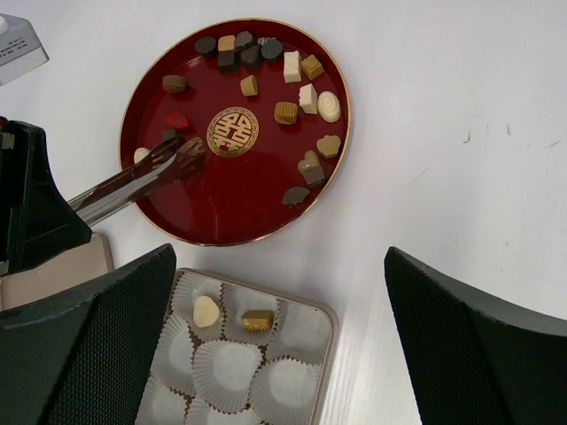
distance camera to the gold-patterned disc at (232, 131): 447 millimetres
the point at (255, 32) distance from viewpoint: 468 millimetres
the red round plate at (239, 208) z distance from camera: 419 millimetres
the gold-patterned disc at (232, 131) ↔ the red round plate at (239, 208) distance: 104 millimetres
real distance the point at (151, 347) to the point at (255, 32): 452 millimetres
